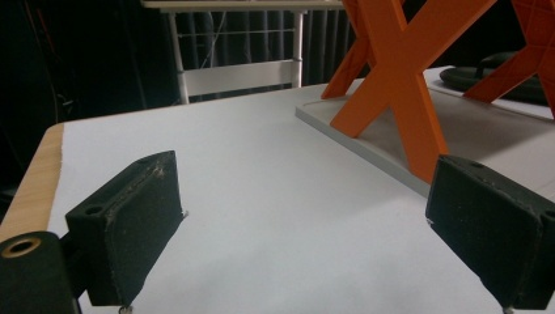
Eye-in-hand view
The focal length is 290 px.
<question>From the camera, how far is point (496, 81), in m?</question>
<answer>The depth is 0.360 m.</answer>
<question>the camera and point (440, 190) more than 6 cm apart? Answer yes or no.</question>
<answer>Yes</answer>
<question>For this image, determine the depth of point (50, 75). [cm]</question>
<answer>Maybe 119.6 cm.</answer>
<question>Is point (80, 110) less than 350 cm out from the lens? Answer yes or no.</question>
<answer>Yes</answer>
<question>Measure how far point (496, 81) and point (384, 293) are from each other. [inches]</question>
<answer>About 13.9 in apart.</answer>
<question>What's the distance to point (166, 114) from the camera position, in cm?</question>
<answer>That's 37.2 cm.</answer>
